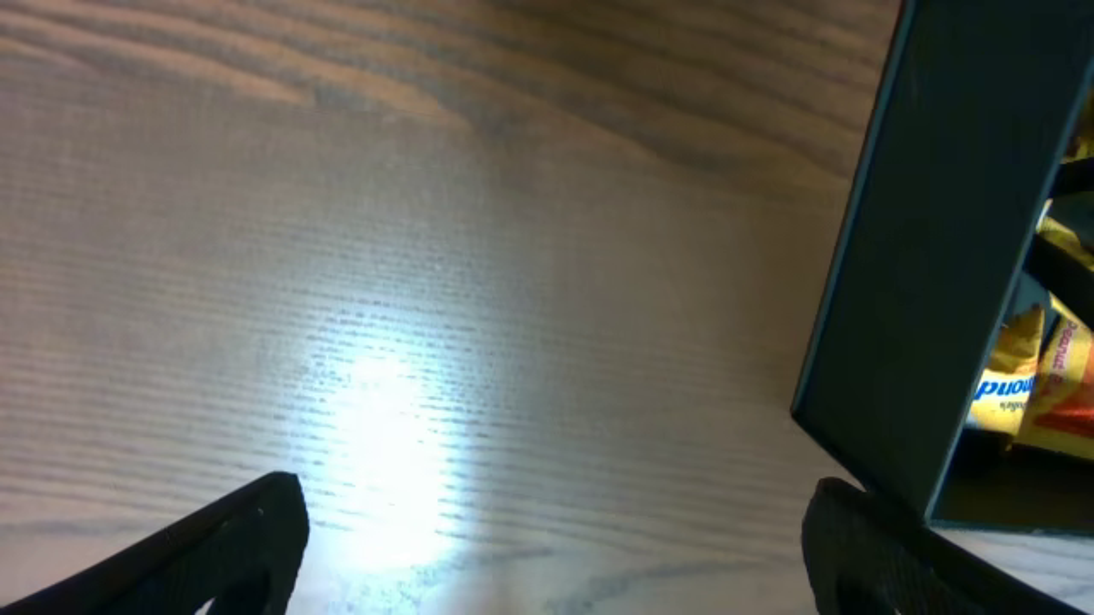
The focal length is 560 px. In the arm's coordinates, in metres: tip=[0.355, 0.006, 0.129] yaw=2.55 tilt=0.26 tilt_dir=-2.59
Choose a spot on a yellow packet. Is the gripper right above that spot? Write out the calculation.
Yellow packet: at (1004, 386)
Spot straight below the gripper: (512, 316)
Gap right in the image ≈ 0.184 m
Gap up in the image ≈ -0.019 m
Image right, in the arm's axes = (cos(yaw), sin(yaw)) = (cos(2.55), sin(2.55)) = (-0.830, 0.558)
Image up, in the arm's axes = (-sin(yaw), cos(yaw)) = (-0.558, -0.830)
Move = gap right * image right + gap up * image up = 0.184 * (-0.830, 0.558) + (-0.019) * (-0.558, -0.830) = (-0.142, 0.118) m
Goal = tip + move = (0.355, 0.006) + (-0.142, 0.118) = (0.213, 0.124) m
Distance to move = sqrt((-0.142)^2 + 0.118^2) = 0.185 m
Lined up (within 0.02 m)? 0.185 >= 0.02, so no
